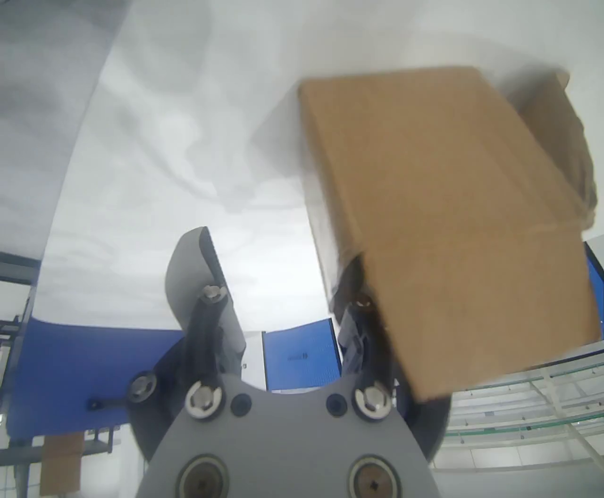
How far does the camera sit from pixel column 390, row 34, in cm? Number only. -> 7.9
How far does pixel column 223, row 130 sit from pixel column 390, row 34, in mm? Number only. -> 78
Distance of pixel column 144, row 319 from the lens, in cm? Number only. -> 40.1
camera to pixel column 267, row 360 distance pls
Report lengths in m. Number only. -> 3.909
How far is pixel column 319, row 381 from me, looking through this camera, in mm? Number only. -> 3246
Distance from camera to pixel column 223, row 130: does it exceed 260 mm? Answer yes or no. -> no
